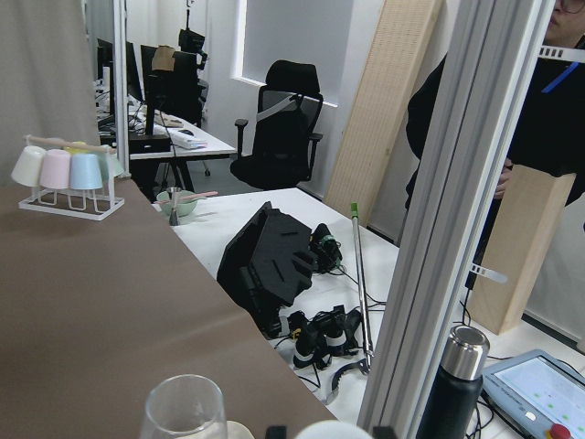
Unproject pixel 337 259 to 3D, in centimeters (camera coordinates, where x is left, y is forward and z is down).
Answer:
(-12.4, 118.5, 11.5)

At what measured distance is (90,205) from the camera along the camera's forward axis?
45.52 inches

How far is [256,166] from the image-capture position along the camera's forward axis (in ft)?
9.69

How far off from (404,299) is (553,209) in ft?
2.18

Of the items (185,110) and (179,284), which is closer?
(179,284)

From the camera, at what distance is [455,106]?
1.149 ft

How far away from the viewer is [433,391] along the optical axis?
60.4 cm

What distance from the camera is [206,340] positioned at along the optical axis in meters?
0.72

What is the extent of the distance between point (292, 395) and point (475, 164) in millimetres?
448

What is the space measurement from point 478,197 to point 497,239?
69.6 centimetres

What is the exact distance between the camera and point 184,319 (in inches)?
30.11

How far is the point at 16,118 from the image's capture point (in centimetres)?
167.0

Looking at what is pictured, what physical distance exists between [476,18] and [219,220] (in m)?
1.16

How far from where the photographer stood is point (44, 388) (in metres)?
0.59

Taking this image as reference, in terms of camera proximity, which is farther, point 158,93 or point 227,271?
point 158,93

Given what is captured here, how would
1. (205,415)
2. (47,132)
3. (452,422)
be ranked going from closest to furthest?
(205,415) → (452,422) → (47,132)

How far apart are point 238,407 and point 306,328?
0.21m

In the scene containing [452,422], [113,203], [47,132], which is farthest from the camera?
[47,132]

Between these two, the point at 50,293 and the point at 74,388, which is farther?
the point at 50,293

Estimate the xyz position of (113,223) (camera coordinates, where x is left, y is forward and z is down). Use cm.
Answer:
(46.1, 108.3, 1.4)

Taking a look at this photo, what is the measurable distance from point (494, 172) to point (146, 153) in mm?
1896

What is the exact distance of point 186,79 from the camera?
6.716 ft

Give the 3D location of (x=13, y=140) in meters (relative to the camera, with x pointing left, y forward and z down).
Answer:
(1.124, 1.690, -0.312)
